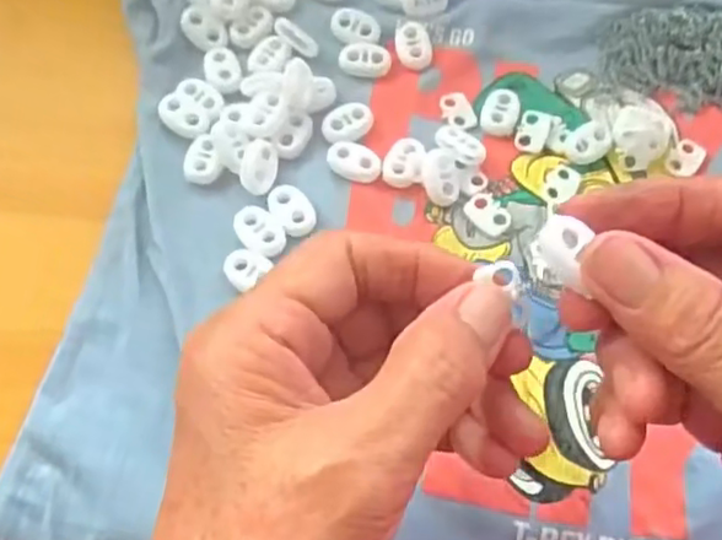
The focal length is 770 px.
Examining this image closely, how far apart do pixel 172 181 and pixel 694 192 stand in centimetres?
19.4

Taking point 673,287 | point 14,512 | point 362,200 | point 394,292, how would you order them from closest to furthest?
point 673,287
point 394,292
point 14,512
point 362,200

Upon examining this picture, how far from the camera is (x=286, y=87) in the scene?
12.19 inches

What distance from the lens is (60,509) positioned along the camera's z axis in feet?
0.822

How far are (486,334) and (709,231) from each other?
6.3 cm

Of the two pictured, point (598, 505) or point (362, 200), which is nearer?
point (598, 505)

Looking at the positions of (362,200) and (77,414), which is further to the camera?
(362,200)

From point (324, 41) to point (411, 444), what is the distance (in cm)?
22.3

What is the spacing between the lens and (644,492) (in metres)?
0.258

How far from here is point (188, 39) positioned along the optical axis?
0.332m

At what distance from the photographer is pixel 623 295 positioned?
0.189m

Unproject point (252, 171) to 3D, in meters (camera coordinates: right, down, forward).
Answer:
(-0.043, -0.039, 0.300)

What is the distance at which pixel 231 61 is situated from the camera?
0.329 meters

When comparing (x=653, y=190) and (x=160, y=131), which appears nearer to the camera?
(x=653, y=190)

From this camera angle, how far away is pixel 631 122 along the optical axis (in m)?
0.318

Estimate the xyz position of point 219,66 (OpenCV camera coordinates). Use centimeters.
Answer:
(-6.0, -8.7, 32.7)

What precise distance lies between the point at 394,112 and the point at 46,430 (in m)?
0.183

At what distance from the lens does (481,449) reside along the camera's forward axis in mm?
204

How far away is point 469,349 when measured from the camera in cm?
18.3

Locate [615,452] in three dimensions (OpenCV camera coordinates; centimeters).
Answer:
(6.7, 4.8, 20.1)

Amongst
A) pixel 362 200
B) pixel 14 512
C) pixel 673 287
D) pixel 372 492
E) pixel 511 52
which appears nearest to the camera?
pixel 372 492
